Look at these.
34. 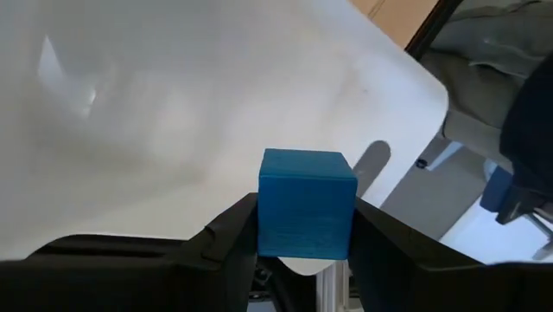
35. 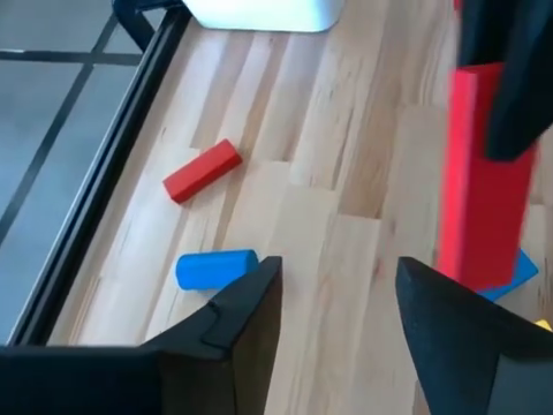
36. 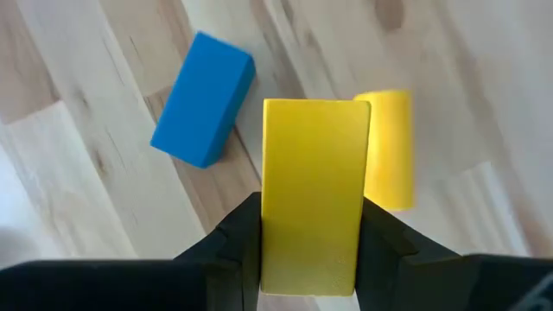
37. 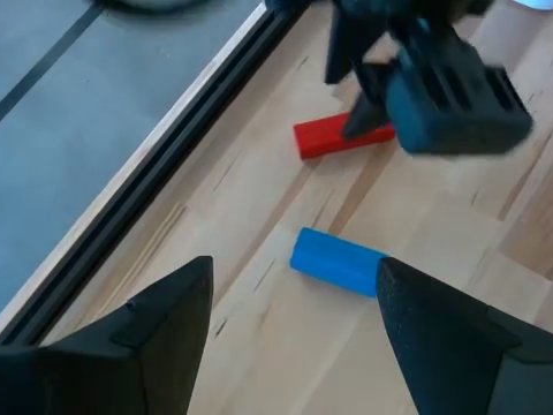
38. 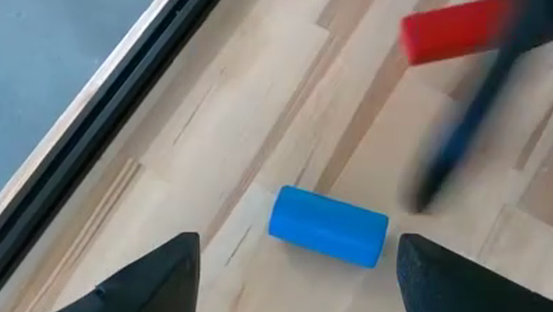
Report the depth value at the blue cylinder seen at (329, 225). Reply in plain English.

It's 243 mm away.

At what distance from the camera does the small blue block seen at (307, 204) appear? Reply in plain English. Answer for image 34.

89 mm from the camera.

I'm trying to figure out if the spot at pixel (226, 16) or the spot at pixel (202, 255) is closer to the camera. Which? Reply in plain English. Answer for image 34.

The closer one is the spot at pixel (202, 255).

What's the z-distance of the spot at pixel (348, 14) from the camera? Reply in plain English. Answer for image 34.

That's 178 mm.

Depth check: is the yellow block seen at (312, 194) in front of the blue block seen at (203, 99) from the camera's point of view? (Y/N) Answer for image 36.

Y

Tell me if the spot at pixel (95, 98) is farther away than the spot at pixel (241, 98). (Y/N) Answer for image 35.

Y

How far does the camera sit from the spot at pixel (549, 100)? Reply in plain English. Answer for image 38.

I'd estimate 281 mm.

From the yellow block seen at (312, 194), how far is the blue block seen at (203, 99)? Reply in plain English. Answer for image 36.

It comes to 80 mm.

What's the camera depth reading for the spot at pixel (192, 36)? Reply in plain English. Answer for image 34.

151 mm.

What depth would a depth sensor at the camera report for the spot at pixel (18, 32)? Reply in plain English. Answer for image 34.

122 mm from the camera.

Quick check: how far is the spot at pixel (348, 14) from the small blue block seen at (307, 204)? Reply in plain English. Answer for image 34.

That's roughly 143 mm.

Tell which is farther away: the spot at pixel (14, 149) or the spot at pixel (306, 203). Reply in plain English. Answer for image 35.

I'd go with the spot at pixel (14, 149).

